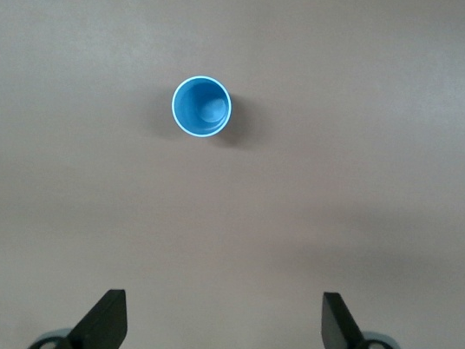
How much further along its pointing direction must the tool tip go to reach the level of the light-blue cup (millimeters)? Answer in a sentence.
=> Along the gripper's pointing direction, the light-blue cup lies ahead of the fingertips by 392 mm.
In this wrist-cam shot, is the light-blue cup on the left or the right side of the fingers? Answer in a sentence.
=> Relative to the end effector, the light-blue cup falls on the left.
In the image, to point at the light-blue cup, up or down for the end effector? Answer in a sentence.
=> In the camera picture, the vertical way to aim at the light-blue cup is up.
